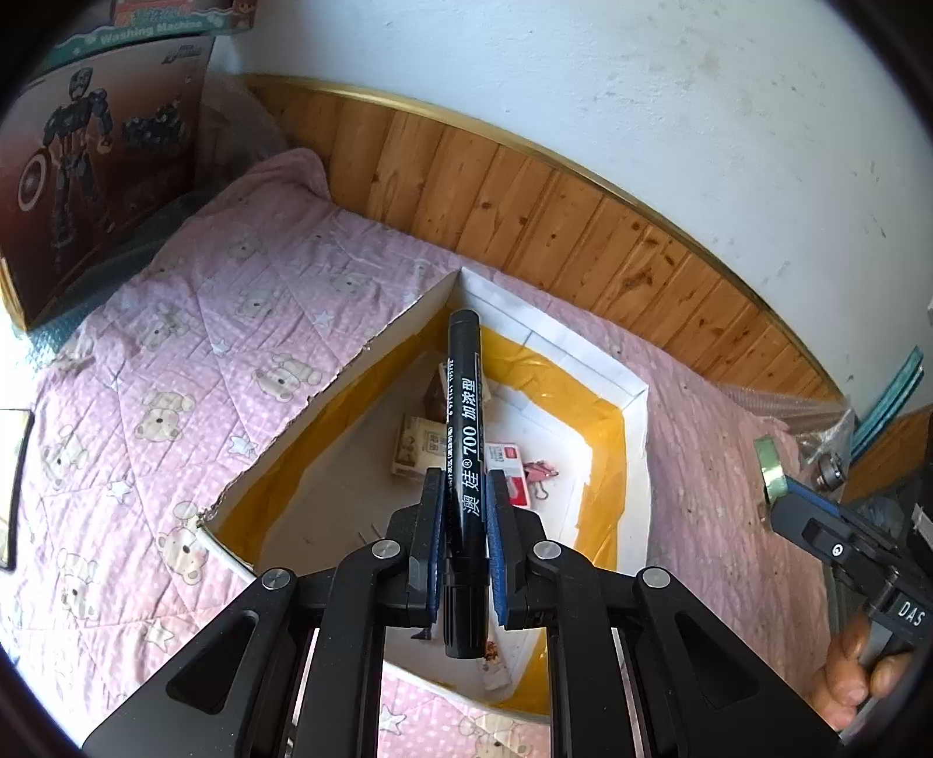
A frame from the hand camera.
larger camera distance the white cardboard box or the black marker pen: the white cardboard box
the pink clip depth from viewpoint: 35 cm
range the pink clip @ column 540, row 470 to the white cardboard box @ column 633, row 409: 11 cm
